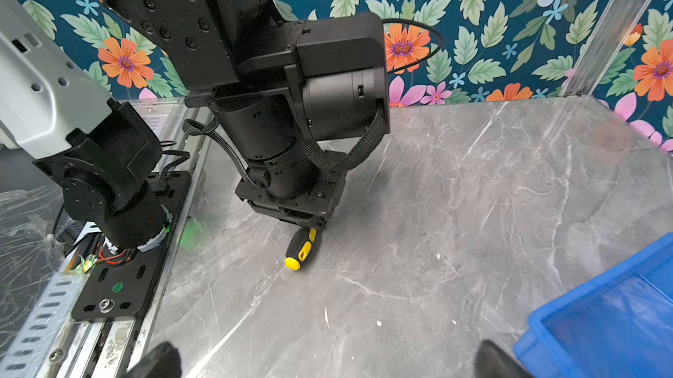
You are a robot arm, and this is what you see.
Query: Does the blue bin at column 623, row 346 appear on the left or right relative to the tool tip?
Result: That's right.
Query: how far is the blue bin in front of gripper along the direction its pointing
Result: I'd say 11.7 cm.
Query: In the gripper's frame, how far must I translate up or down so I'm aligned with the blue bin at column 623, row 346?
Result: It's 16.0 cm down.
